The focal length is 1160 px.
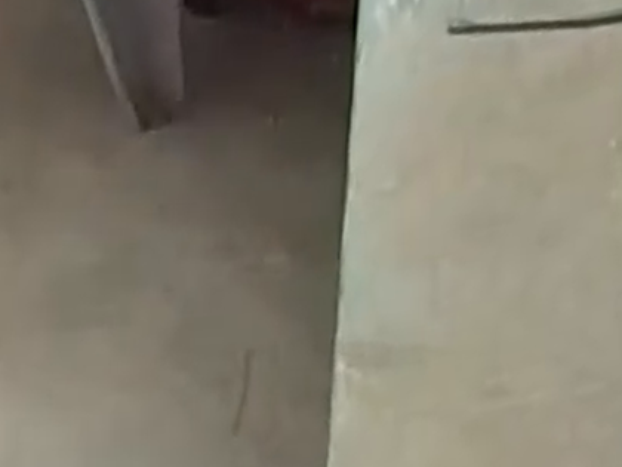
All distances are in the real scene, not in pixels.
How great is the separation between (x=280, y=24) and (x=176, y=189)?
185 mm

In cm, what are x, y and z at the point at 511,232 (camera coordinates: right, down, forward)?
(7.9, -0.1, 45.8)

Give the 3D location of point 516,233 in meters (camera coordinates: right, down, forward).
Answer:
(0.081, 0.000, 0.458)

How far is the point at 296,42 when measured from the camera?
1.136 meters

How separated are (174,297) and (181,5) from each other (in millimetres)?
276

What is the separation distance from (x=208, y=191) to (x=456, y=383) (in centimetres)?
67.2

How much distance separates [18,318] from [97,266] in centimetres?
8.4

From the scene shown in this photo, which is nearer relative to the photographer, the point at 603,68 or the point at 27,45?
the point at 603,68

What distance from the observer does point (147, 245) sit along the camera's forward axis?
1071 millimetres

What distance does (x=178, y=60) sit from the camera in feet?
3.804

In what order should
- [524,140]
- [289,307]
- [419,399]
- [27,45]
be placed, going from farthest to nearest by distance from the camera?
[27,45]
[289,307]
[524,140]
[419,399]

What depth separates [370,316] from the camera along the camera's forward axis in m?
0.442

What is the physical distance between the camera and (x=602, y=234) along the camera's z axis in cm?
46.1

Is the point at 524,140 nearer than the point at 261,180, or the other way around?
the point at 524,140

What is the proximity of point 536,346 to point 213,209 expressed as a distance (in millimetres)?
656

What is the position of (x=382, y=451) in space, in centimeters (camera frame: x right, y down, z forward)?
(2.6, 7.9, 41.8)

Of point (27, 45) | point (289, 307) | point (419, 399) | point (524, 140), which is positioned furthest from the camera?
point (27, 45)

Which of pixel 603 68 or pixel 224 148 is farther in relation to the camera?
pixel 224 148

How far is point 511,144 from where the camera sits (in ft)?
1.548

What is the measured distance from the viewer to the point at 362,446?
418 mm

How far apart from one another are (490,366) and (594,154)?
10.2 cm

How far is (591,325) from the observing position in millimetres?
446

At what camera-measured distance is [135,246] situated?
107.7 cm
